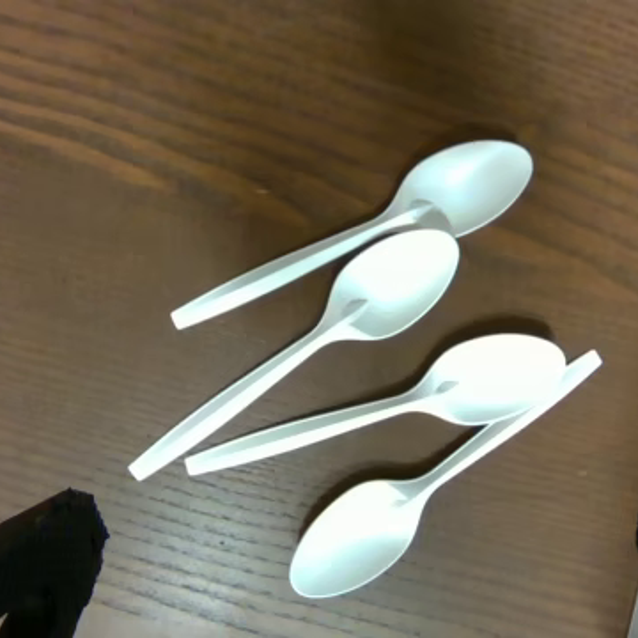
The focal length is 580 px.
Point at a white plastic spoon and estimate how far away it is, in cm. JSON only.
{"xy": [392, 282], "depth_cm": 24.8}
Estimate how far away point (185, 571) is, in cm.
24.7
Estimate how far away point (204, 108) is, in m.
0.25
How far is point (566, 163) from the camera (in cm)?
26.9
